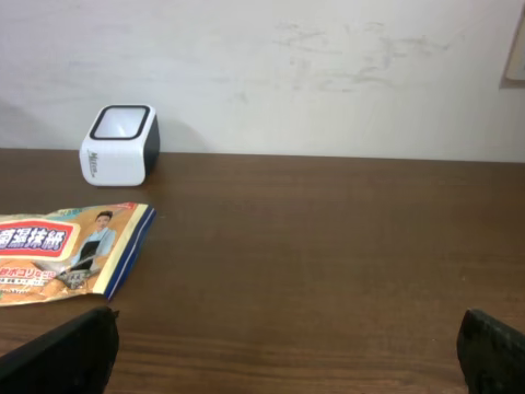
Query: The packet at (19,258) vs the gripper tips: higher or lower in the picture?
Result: In the picture, the packet at (19,258) appears higher than the gripper tips.
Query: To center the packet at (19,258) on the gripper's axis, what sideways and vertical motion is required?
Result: Move the gripper 0.250 m left and 0.118 m down.
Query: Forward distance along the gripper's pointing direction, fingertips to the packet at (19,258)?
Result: About 0.199 m, forward only.
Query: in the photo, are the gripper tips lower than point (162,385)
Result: No.
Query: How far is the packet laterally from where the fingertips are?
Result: Something like 0.250 m left.
